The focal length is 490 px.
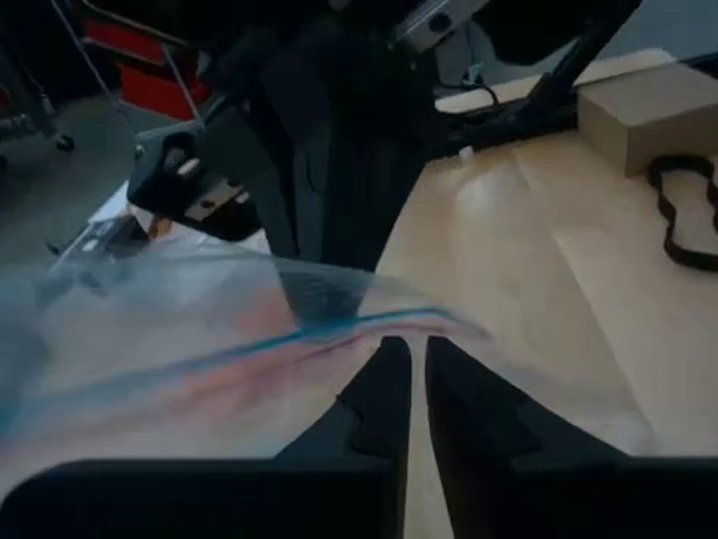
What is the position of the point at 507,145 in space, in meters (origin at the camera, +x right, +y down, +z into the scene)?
(0.169, -0.140, 0.543)

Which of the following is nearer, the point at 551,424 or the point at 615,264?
the point at 551,424

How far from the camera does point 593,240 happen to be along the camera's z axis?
1.268 feet

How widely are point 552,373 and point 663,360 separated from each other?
0.217ft

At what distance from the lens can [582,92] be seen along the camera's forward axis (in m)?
0.487

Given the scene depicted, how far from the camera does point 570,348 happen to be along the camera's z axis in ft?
1.025

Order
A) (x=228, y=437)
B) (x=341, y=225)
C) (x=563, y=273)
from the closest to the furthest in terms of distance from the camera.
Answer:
(x=341, y=225) → (x=228, y=437) → (x=563, y=273)

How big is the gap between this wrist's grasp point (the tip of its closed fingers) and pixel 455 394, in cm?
2.9

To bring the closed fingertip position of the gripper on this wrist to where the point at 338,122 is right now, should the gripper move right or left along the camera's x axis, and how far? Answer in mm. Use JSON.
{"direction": "left", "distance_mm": 20}

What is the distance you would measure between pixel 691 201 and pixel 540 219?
0.394 feet

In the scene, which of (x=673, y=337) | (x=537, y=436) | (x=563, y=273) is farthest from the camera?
(x=563, y=273)

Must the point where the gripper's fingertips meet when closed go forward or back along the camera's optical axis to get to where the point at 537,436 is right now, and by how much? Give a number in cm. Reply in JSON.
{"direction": "back", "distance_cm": 4.6}

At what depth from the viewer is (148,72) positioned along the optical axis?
103.48 inches

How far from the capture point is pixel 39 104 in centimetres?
363.7

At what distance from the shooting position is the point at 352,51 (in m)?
0.132

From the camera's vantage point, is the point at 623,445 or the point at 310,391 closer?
the point at 623,445

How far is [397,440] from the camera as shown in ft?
0.207

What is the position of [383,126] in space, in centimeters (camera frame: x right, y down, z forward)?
(0.8, -4.4, 14.8)

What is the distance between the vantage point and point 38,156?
3710 mm

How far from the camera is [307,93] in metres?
0.136

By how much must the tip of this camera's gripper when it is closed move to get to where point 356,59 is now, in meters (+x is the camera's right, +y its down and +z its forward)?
(-0.015, -0.078, 0.025)

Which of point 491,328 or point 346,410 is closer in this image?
point 346,410

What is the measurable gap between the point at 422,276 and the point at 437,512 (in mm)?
200

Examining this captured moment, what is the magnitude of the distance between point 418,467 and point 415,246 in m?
0.217

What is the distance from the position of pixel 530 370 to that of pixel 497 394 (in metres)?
0.253

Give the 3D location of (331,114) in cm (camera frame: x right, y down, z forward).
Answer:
(-0.7, -4.3, 13.4)

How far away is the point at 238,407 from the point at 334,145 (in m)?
0.266
